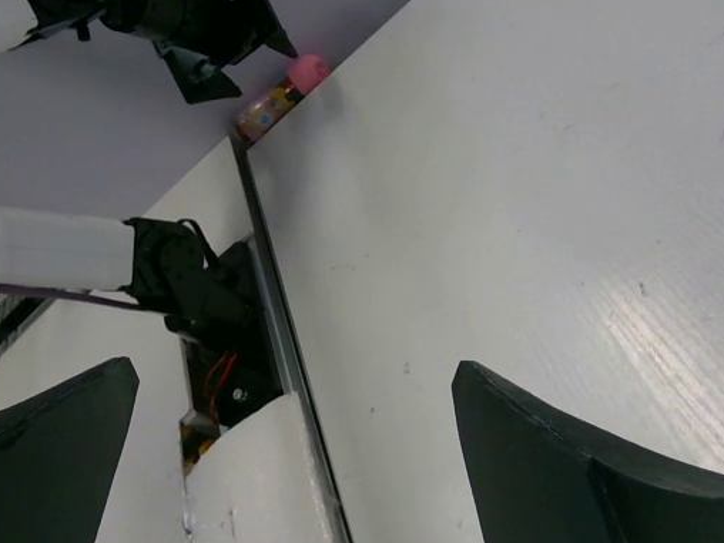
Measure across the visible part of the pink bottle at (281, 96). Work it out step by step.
Actual span ≈ 13.5 cm
Opposite edges: (240, 136), (322, 59)
Span in pixels = √((322 - 240)² + (136 - 59)²) = 112 px
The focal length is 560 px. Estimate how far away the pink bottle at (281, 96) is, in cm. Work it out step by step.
Distance from the camera = focal length × actual span / span in pixels = 560 × 13.5 / 112 = 67.5 cm
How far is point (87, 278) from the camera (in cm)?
41.4
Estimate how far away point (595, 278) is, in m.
0.349
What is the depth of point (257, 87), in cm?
68.5
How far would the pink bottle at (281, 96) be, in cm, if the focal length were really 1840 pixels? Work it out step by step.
Distance from the camera = focal length × actual span / span in pixels = 1840 × 13.5 / 112 = 221.8 cm
